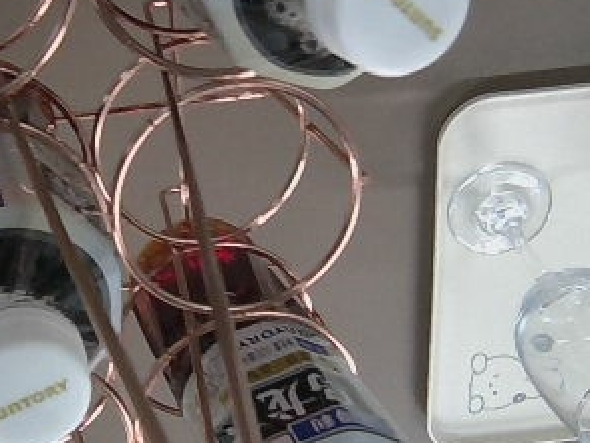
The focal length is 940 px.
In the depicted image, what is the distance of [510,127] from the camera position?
61.2 cm

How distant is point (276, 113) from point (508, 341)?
0.249 metres

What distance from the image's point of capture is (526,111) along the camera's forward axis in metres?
0.608

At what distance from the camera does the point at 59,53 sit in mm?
539

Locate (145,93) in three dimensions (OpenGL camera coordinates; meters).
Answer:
(-0.090, 0.078, -0.560)

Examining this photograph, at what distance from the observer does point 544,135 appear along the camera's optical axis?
2.029 ft

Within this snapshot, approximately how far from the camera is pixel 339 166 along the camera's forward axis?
1.984 ft

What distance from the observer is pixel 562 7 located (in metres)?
0.581

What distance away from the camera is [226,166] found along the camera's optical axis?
591 mm

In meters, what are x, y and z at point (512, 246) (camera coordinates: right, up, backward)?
(0.146, -0.017, -0.654)

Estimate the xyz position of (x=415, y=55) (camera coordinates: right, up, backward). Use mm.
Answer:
(31, 43, -245)

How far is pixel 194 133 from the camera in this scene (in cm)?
57.8

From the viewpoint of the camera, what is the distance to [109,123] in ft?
1.850

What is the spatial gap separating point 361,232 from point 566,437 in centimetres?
25.4

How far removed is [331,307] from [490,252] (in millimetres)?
114
